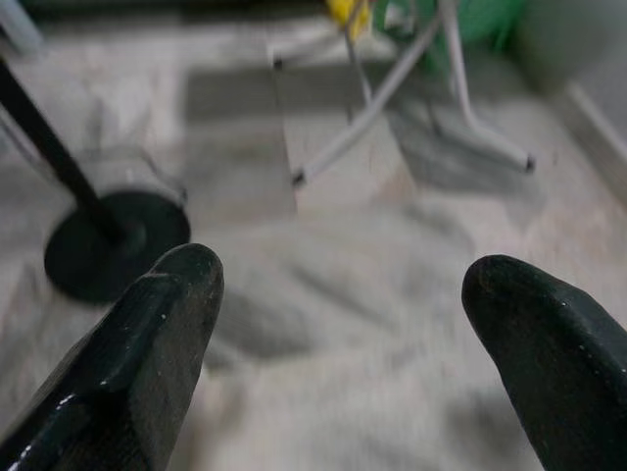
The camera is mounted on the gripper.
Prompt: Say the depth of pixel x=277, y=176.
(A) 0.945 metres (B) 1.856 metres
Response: (A) 0.945 metres

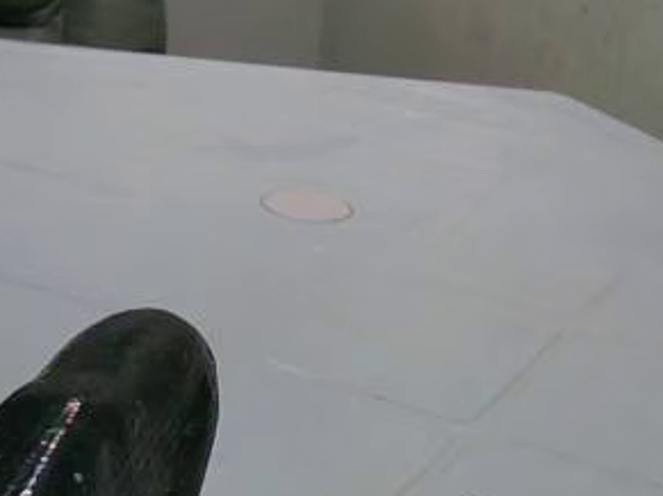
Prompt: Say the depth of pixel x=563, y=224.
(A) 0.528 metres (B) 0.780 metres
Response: (A) 0.528 metres

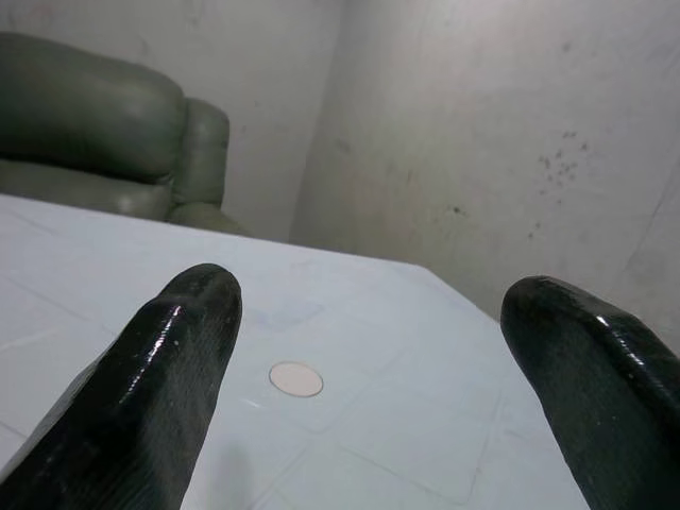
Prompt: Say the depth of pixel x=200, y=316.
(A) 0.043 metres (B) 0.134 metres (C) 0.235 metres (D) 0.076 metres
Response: (D) 0.076 metres

